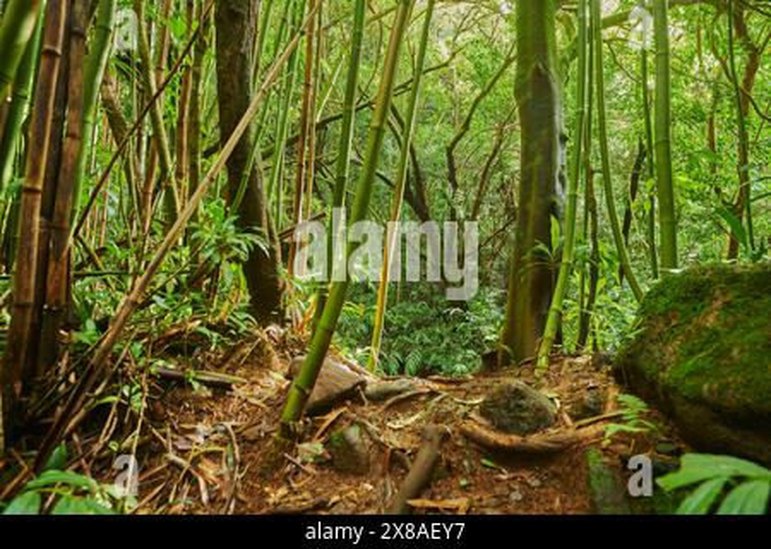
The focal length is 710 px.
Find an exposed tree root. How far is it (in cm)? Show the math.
Pixel: (523, 441)
Opposite edges: (461, 431), (597, 433)
Size in pixels = sqrt((597 - 461)^2 + (433 - 431)^2) = 136 px
Real size ≈ 54.0 cm
Depth = focal length * real size / size in pixels = 710 * 54.0 / 136 = 281.9 cm
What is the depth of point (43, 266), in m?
2.716
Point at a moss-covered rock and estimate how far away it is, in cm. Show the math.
Pixel: (518, 409)
Opposite edges: (482, 404), (555, 416)
Size in pixels = sqrt((555 - 482)^2 + (416 - 404)^2) = 74 px
Real size ≈ 31.5 cm
Depth = focal length * real size / size in pixels = 710 * 31.5 / 74 = 302.2 cm
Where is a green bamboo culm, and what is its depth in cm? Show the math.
Pixel: (650, 158)
Opposite edges: (643, 42), (655, 277)
Size in pixels = sqrt((655 - 643)^2 + (277 - 42)^2) = 235 px
Real size ≈ 139.4 cm
Depth = focal length * real size / size in pixels = 710 * 139.4 / 235 = 421.2 cm
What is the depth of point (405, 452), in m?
2.922
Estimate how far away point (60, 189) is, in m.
2.714
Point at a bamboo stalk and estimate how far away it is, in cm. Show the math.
Pixel: (158, 261)
Opposite edges: (38, 467), (312, 14)
Size in pixels = sqrt((312 - 38)^2 + (467 - 14)^2) = 529 px
Real size ≈ 199.1 cm
Depth = focal length * real size / size in pixels = 710 * 199.1 / 529 = 267.2 cm
